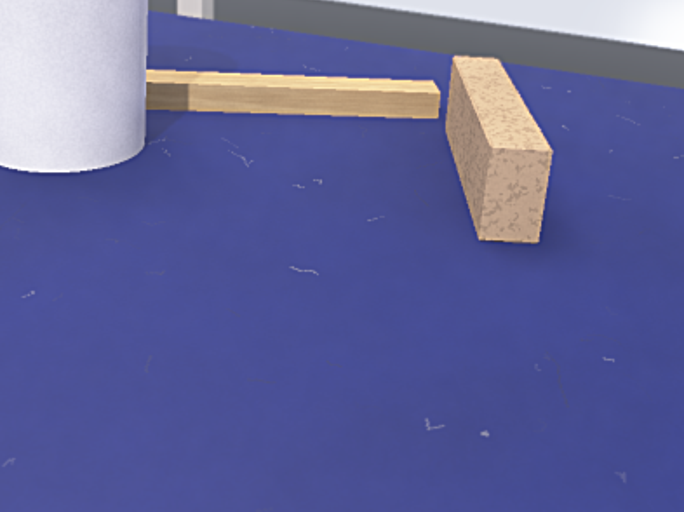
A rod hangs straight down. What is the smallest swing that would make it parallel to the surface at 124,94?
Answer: 2 degrees.
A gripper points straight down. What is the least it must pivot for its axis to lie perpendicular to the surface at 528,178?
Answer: 90 degrees.
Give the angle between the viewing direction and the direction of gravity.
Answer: 62 degrees.
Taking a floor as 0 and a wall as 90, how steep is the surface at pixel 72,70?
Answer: 88 degrees.
